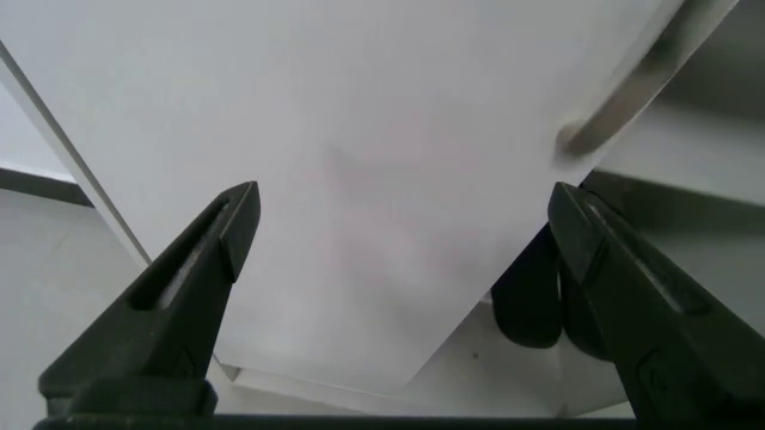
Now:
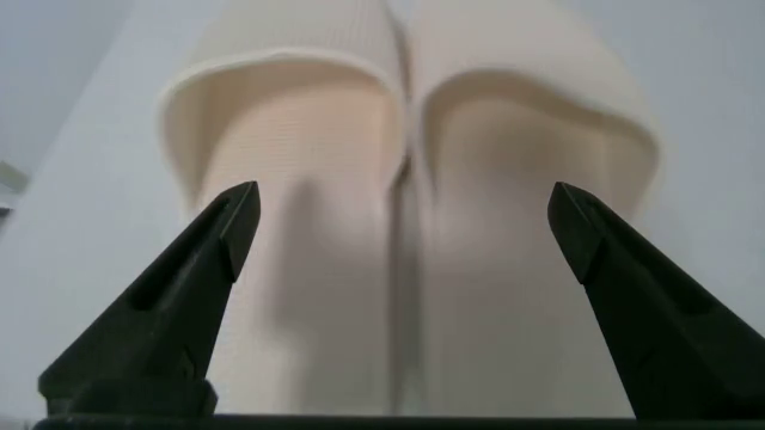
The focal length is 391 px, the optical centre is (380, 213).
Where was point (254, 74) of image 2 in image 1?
out of view
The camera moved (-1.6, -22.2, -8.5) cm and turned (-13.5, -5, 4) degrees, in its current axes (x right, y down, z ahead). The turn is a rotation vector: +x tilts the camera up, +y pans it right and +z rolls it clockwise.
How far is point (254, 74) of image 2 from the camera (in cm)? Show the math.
In image 1: out of view, so can't triangulate
Depth ≈ 18.3 cm
